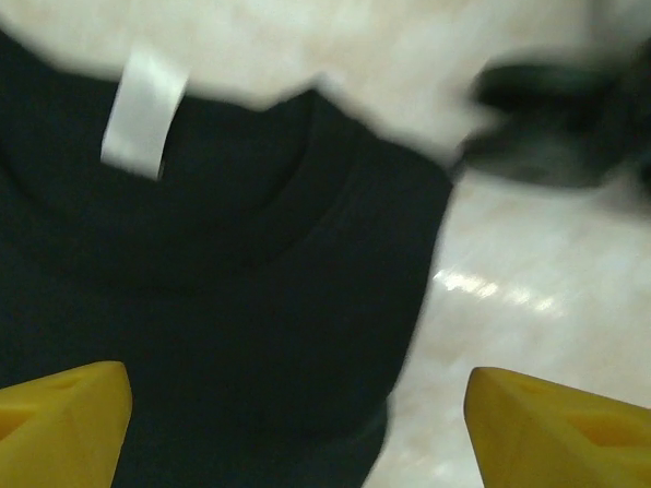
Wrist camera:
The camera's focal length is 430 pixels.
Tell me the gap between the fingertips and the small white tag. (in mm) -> 145 millimetres
